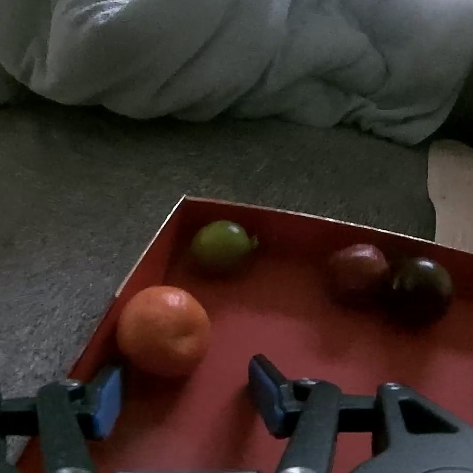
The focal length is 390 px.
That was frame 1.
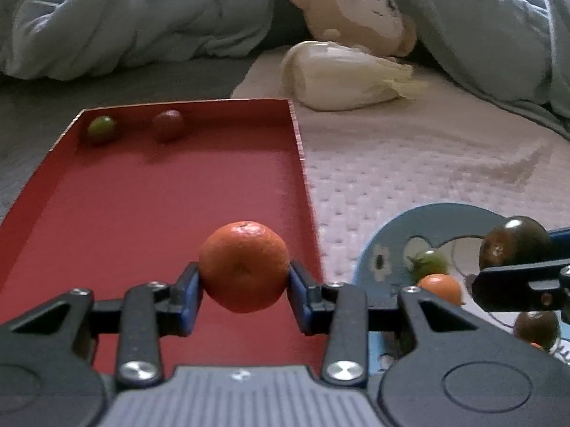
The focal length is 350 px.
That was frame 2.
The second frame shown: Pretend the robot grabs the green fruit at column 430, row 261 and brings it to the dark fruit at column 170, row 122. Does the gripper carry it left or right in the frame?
Left
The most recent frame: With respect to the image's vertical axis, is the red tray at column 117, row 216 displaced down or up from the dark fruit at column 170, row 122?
Down
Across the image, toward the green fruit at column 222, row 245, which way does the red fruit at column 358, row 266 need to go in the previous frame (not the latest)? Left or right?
Left
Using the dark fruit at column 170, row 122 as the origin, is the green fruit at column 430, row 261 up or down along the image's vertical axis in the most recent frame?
Down
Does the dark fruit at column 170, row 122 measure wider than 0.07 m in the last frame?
Nope
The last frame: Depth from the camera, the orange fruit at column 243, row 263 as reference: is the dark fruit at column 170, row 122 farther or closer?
Farther
